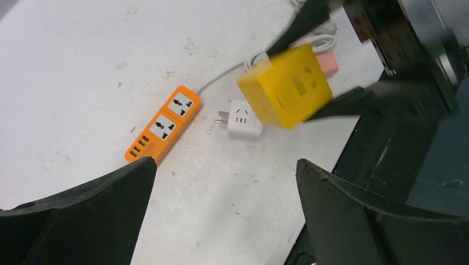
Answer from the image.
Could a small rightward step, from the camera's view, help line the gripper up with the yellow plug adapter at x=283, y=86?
yes
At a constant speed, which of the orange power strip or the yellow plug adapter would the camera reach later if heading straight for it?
the orange power strip
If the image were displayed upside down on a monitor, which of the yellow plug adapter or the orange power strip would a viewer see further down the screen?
the yellow plug adapter
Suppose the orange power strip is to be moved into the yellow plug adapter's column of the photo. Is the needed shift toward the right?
yes
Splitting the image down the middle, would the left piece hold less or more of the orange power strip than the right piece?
more
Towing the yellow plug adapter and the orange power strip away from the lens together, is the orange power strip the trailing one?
no
